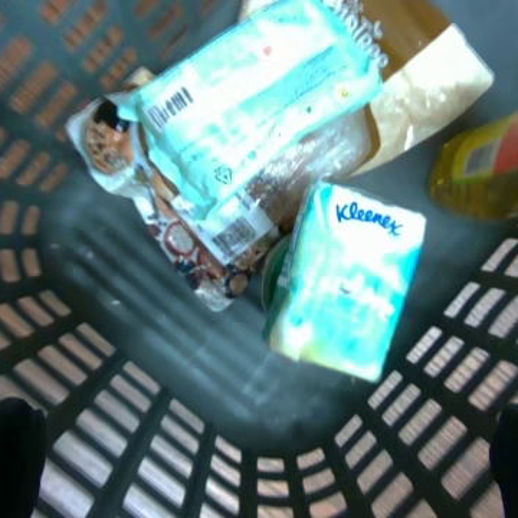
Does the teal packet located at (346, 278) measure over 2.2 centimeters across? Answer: Yes.
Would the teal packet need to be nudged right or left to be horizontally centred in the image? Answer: left
